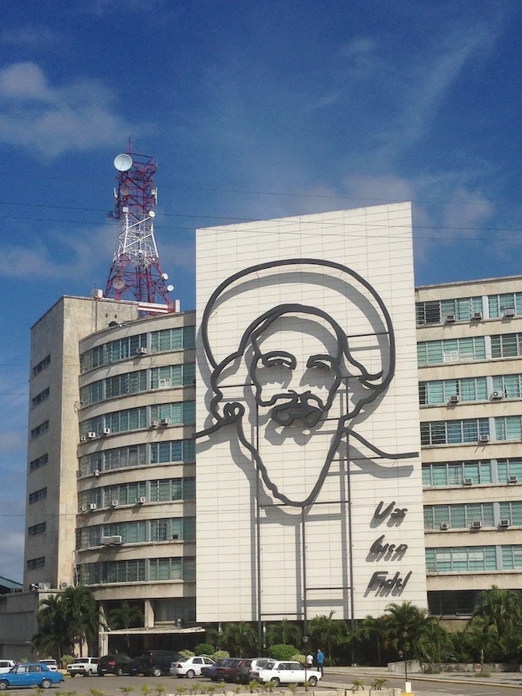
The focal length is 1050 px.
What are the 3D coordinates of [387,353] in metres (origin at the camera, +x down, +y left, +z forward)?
(0.48, -9.53, 79.20)

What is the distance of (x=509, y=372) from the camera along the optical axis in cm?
7905

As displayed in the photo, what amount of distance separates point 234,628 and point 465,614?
17164 millimetres

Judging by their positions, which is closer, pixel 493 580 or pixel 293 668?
pixel 293 668

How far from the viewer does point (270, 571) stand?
257ft

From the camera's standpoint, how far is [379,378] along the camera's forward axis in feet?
257

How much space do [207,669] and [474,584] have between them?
2375 centimetres

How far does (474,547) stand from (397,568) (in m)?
6.40

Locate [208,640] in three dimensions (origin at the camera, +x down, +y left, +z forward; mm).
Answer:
(22193, 3962, 79172)

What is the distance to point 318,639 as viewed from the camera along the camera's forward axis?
243 feet

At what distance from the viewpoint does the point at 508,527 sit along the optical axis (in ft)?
252

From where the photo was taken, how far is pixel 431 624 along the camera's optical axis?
231 ft

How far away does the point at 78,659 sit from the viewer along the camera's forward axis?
71.0 m

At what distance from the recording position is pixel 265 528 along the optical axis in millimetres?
79129

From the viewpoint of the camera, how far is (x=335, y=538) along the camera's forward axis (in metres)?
77.4

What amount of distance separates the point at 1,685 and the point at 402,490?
33.1m

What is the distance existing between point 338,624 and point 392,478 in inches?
447

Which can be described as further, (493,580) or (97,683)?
(493,580)

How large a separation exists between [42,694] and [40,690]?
3091 mm

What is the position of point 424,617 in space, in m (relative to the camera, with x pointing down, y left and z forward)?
(18.54, -11.22, 71.36)

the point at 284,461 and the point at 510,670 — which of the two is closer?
the point at 510,670
